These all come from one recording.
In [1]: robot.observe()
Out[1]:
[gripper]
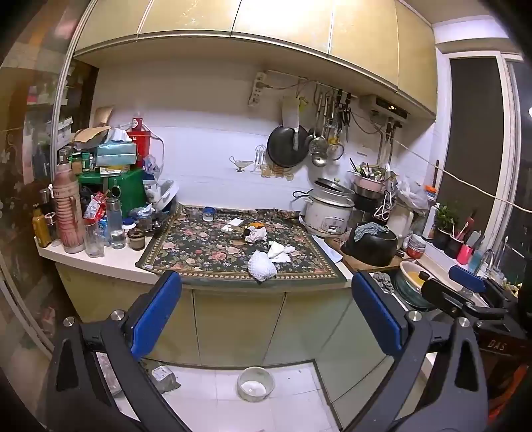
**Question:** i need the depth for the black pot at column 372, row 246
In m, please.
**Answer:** about 0.781 m

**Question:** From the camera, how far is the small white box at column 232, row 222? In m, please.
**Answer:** about 1.007 m

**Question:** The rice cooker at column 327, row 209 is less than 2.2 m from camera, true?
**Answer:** yes

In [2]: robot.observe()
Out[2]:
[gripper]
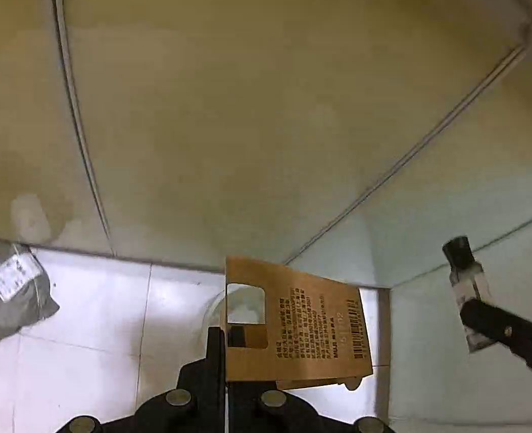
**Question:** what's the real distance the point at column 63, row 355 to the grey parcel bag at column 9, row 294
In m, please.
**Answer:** about 0.172 m

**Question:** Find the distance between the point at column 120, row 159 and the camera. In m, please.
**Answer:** about 0.329 m

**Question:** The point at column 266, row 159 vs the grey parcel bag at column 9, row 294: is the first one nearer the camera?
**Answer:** yes

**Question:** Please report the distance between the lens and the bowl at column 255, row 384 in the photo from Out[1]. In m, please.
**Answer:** about 0.843 m

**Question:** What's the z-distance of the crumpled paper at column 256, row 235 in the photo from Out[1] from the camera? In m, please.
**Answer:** about 0.859 m

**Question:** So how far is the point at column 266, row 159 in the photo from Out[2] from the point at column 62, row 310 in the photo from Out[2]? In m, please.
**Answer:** about 0.533 m

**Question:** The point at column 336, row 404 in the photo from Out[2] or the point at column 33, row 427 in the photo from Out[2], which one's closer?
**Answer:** the point at column 33, row 427 in the photo from Out[2]

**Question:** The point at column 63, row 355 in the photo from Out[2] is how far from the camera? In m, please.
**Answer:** about 0.489 m

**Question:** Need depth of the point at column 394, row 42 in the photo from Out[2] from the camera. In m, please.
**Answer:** about 0.197 m

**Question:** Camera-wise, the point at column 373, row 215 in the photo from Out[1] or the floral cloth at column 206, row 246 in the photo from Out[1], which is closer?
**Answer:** the floral cloth at column 206, row 246 in the photo from Out[1]

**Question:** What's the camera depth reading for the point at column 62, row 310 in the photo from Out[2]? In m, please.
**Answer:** about 0.531 m

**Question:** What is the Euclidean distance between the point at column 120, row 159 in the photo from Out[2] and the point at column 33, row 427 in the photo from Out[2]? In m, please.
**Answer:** about 0.584 m

